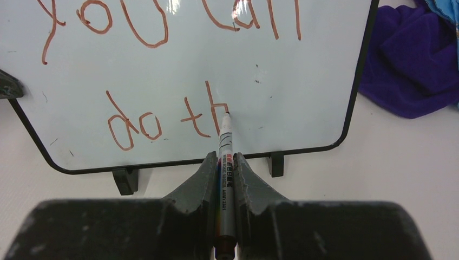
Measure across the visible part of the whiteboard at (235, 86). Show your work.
Real size: about 27.7 cm
Endpoints: (25, 86), (356, 86)
Apparent size = 356 - 25 = 331 px
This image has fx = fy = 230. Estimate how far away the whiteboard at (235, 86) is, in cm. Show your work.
Depth = focal length * real size / apparent size = 230 * 27.7 / 331 = 19.2 cm
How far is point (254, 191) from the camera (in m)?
0.085
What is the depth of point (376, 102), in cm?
30.5
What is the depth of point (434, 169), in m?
0.278
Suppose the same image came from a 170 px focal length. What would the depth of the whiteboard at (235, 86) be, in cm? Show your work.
Depth = focal length * real size / apparent size = 170 * 27.7 / 331 = 14.2 cm
